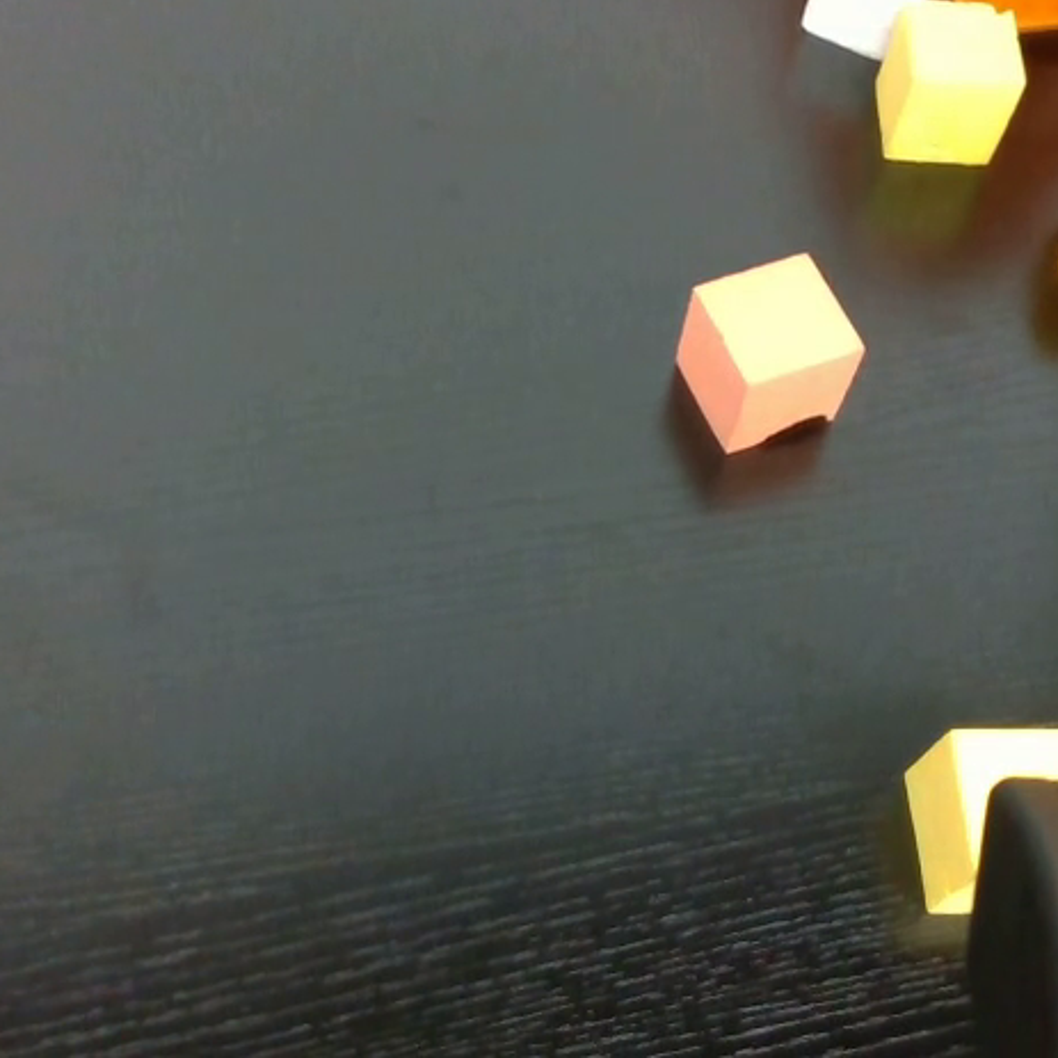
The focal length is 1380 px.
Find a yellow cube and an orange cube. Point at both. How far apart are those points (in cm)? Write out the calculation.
Yellow cube: pixel (954, 76), depth ≈ 45.7 cm
Orange cube: pixel (771, 350), depth ≈ 39.1 cm
Gap across the image ≈ 12.1 cm
Depth gap = 45.7 - 39.1 = 6.6 cm
Straight-line distance = √(gap across the image² + depth gap²) = √(12.1² + 6.6²) = 13.8 cm
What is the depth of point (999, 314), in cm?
45.2
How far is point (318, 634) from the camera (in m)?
0.381
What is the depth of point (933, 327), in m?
0.448
